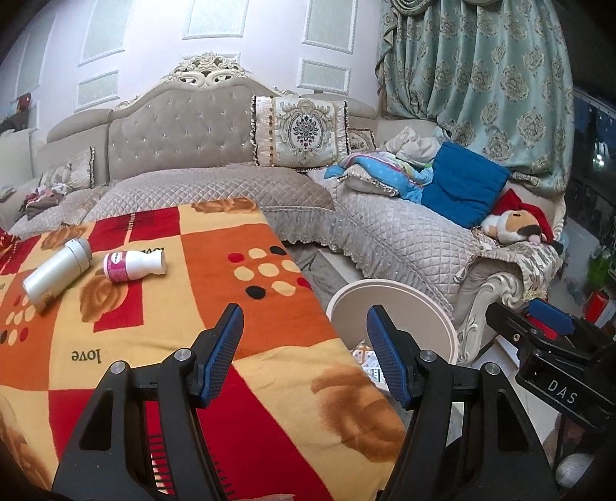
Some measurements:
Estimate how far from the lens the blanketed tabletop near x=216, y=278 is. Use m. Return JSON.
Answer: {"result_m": 0.347}
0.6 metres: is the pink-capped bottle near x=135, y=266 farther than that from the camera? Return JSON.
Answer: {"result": false}
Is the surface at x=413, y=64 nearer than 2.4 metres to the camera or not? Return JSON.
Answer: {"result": true}
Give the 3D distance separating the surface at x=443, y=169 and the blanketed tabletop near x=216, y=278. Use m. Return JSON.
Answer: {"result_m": 1.210}
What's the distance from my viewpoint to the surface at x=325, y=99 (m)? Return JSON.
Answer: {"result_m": 1.538}
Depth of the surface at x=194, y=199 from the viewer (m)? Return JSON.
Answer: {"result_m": 1.021}
